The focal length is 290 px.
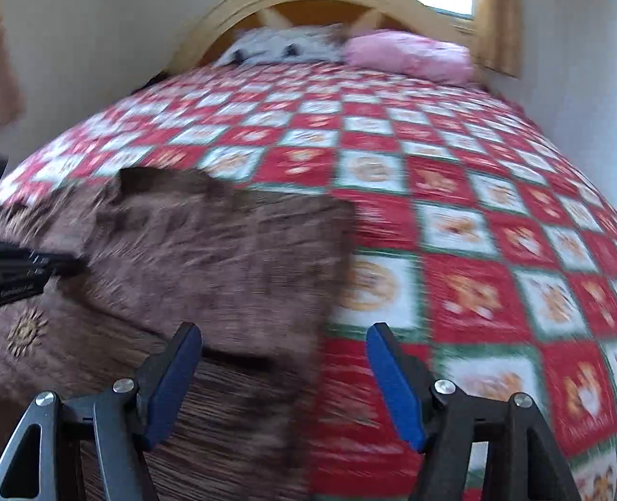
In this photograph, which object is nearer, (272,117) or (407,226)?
(407,226)

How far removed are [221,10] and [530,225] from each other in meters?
1.784

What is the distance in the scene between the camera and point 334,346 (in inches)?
6.76

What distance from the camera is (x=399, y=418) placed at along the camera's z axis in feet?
0.236

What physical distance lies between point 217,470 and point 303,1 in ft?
5.746

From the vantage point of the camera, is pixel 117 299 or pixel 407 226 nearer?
pixel 117 299

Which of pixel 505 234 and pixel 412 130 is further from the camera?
pixel 412 130

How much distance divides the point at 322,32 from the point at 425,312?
144.5cm

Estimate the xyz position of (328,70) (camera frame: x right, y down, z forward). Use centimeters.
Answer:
(8.8, -67.0, 94.6)

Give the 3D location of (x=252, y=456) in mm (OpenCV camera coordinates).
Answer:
(-24, 95, 109)

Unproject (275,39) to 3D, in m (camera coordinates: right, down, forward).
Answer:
(-0.132, -0.986, 1.109)

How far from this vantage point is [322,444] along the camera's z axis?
124 mm

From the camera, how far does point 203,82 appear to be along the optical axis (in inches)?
34.83

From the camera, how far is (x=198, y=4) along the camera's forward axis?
118.8 cm

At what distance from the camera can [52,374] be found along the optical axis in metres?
0.135

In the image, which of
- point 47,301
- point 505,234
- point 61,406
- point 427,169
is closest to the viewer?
point 61,406

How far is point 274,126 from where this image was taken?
46.7 cm

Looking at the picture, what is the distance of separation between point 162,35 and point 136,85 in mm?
419

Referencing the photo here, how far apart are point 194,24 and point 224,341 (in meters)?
1.902

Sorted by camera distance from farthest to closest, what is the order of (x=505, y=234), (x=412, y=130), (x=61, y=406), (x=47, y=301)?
(x=412, y=130) → (x=505, y=234) → (x=47, y=301) → (x=61, y=406)

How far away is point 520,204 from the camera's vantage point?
1.034 feet

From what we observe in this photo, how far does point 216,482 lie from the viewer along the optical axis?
10.0 centimetres

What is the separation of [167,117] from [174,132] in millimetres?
157
